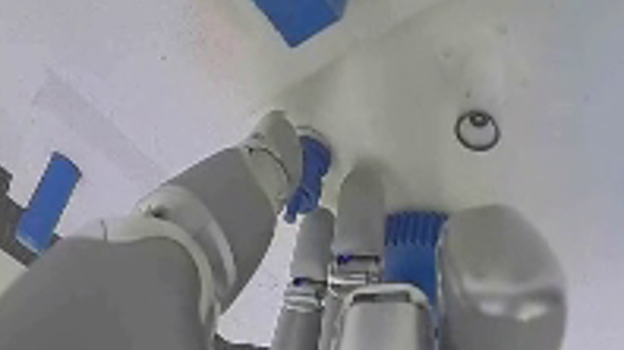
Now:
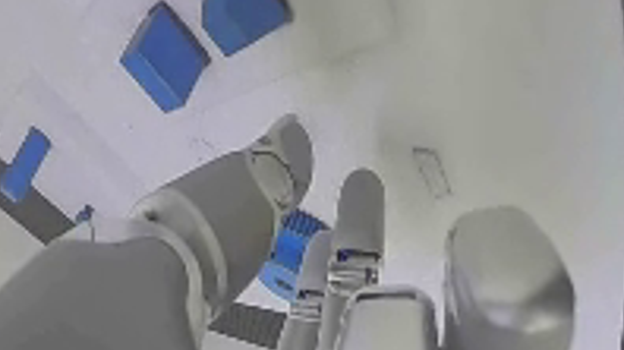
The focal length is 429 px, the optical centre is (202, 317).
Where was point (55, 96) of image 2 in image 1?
[81, 102]
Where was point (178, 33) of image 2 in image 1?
out of view
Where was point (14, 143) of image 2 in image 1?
[32, 179]
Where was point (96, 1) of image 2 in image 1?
out of view
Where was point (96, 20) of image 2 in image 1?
out of view
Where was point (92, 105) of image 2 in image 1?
[135, 104]
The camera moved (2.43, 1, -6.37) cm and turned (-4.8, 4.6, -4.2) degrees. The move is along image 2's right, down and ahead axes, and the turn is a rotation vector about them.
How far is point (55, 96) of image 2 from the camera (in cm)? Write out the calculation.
Same point in image 1: (81, 102)
Lens distortion: too large to triangulate
Estimated depth ≈ 21.2 cm
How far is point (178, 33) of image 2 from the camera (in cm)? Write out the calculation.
Same point in image 1: out of view, so can't triangulate
Estimated depth ≈ 11.8 cm
